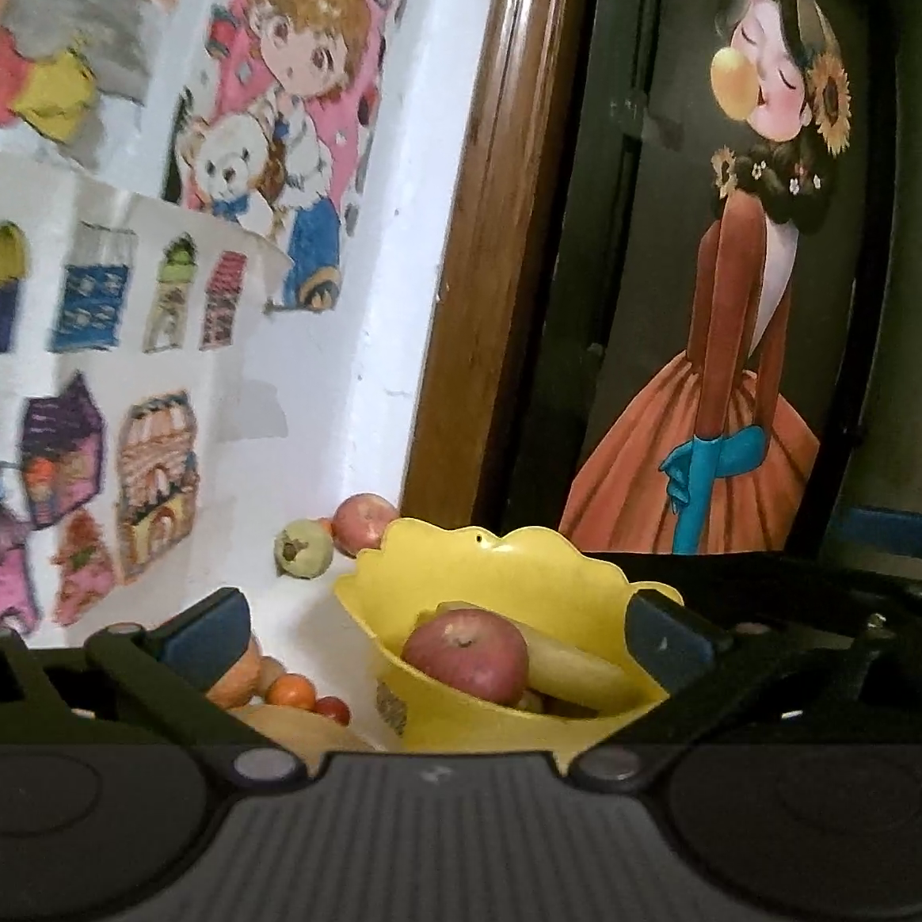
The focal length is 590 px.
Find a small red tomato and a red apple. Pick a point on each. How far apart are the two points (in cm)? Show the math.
Small red tomato: at (333, 707), depth ~ 32.6 cm
Red apple: at (470, 650), depth ~ 28.3 cm
Gap in the image plane ~ 9.5 cm
Depth gap = 32.6 - 28.3 = 4.3 cm
Straight-line distance = sqrt(gap in the image plane**2 + depth gap**2) = sqrt(9.5**2 + 4.3**2) = 10.4 cm
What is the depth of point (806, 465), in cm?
102.6
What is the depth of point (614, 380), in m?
0.831
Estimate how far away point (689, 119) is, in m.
0.743
